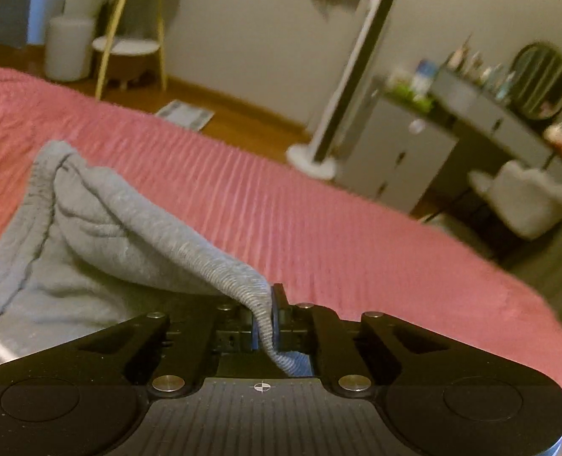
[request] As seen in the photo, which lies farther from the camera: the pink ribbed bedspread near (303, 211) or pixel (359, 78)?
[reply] I'd go with pixel (359, 78).
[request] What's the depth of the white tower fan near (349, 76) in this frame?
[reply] Maybe 1.5 metres.
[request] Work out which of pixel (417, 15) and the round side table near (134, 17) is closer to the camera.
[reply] Pixel (417, 15) is closest.
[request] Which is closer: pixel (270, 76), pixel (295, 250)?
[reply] The nearer one is pixel (295, 250).
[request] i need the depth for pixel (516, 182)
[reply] Its depth is about 1.1 metres.
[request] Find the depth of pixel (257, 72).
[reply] The camera is 1.9 metres from pixel (257, 72).
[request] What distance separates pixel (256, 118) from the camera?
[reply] 2.1 metres or so.
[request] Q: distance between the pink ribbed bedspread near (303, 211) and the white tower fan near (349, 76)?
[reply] My estimate is 1.3 metres.
